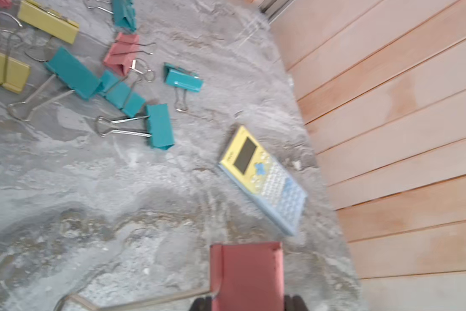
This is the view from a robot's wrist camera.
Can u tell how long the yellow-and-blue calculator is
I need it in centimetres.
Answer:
16.3
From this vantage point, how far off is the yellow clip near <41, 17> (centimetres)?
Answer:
28.0
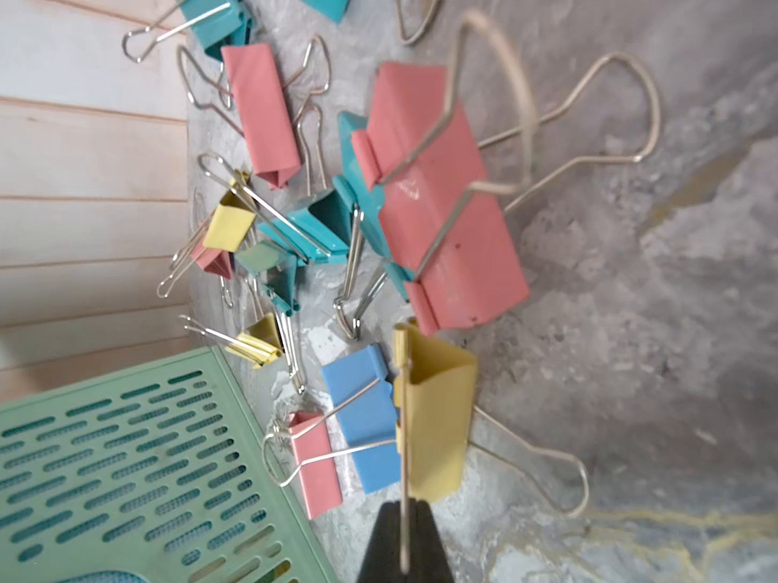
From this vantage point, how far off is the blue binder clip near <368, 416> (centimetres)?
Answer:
14.1
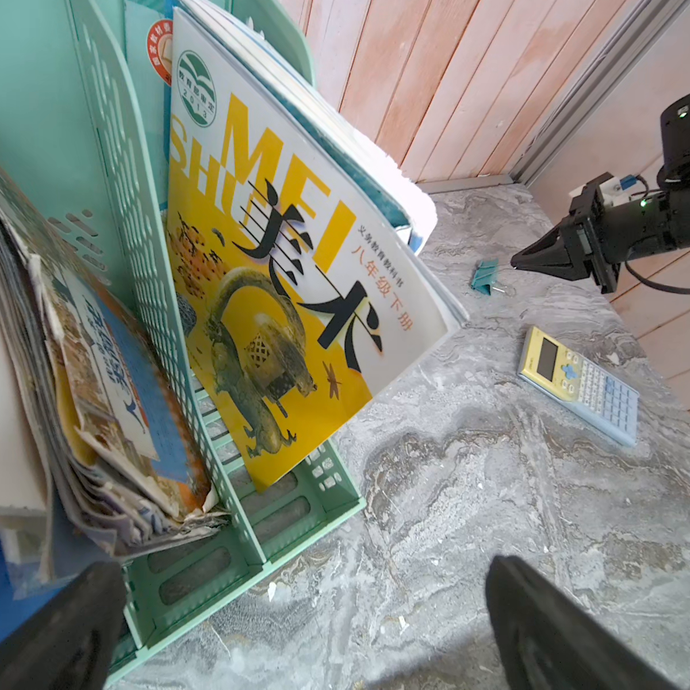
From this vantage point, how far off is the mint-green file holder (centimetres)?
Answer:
18.6
